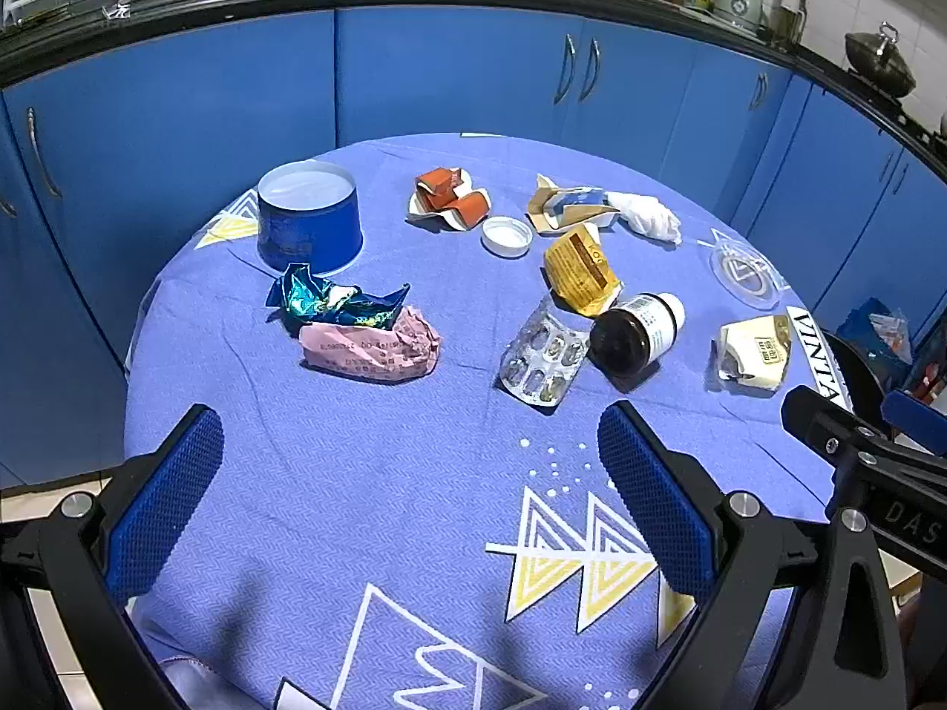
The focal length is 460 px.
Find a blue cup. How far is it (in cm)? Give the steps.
Location: (309, 225)
Edge pixels: (258, 217), (359, 215)
Size in pixels = sqrt((359 - 258)**2 + (217 - 215)**2) = 101 px
Physical size ~ 7.0 cm
Depth = focal length * physical size / size in pixels = 460 * 7.0 / 101 = 31.9 cm
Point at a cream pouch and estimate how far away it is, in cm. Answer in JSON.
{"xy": [755, 355], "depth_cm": 25.8}
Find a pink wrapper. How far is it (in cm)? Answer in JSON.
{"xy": [371, 355], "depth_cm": 25.0}
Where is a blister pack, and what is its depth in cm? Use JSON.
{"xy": [543, 355], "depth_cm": 27.7}
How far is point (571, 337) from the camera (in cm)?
29.0
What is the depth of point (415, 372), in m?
0.258
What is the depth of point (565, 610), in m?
0.165
